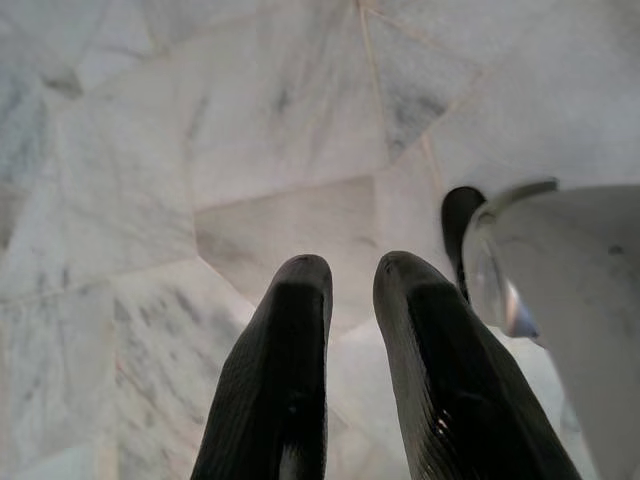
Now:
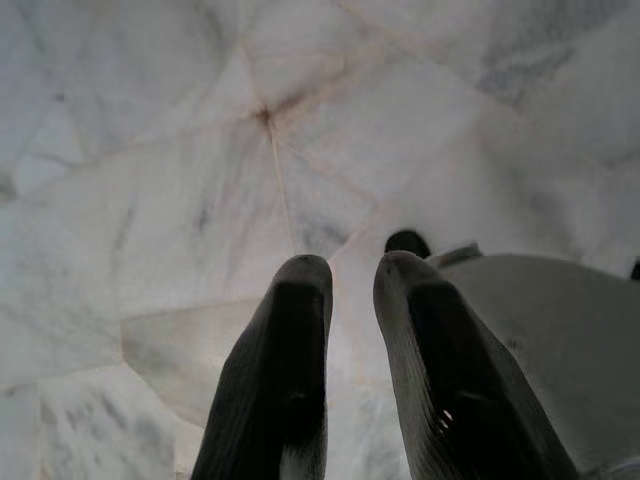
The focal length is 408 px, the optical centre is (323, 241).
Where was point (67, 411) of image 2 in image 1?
[141, 308]
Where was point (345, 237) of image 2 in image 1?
[443, 108]
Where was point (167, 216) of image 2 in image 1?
[243, 101]
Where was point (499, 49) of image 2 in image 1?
out of view
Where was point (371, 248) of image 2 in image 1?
[472, 118]
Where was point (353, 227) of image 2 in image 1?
[452, 96]
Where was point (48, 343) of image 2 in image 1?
[119, 241]
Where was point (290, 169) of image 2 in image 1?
[381, 39]
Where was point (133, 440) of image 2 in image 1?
[208, 333]
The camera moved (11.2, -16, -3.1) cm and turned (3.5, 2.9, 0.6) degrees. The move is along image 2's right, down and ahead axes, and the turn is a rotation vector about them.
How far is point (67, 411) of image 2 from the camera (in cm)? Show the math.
In image 1: (141, 308)
Lens distortion: small
Corrected for the turn = (141, 308) rotated by (-3.5, -2.9, -0.6) degrees = (114, 338)
Parallax in y = 338 − 411 = -73 px
Pixels from centre = 338 − 241 = 97 px
Depth = (focal length × move down − pixels from centre × move ahead) / parallax = (408 × (-16) − 97 × (-3.1)) / (-73) = (-6528 − (-300.7)) / (-73) = -6227.3 / (-73) = 85.3 cm
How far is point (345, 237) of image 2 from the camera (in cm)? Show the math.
In image 1: (443, 108)
Lens distortion: small
Corrected for the turn = (443, 108) rotated by (-3.5, -2.9, -0.6) degrees = (418, 136)
Parallax in y = 136 − 237 = -101 px
Pixels from centre = 136 − 241 = -105 px
Depth = (focal length × move down − pixels from centre × move ahead) / parallax = (408 × (-16) − (-105) × (-3.1)) / (-101) = (-6528 − 325.5) / (-101) = -6853.5 / (-101) = 67.9 cm
